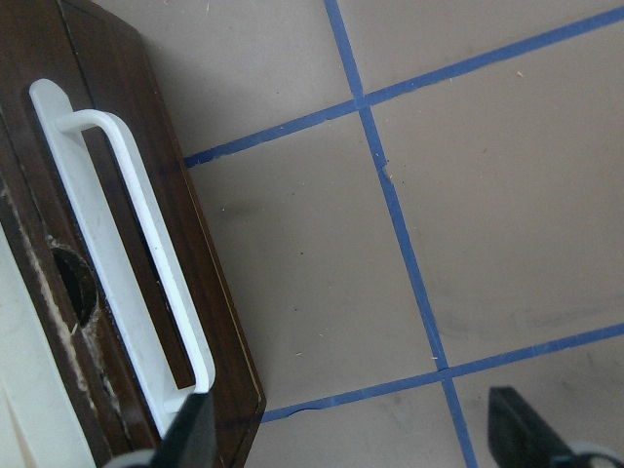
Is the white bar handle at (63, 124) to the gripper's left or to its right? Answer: left
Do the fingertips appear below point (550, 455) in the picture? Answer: No.
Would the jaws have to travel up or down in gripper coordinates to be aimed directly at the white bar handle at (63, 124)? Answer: Go up.
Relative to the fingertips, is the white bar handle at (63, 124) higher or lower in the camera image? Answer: In the camera image, the white bar handle at (63, 124) appears higher than the fingertips.
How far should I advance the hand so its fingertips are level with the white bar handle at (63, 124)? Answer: About 0.074 m, forward only.
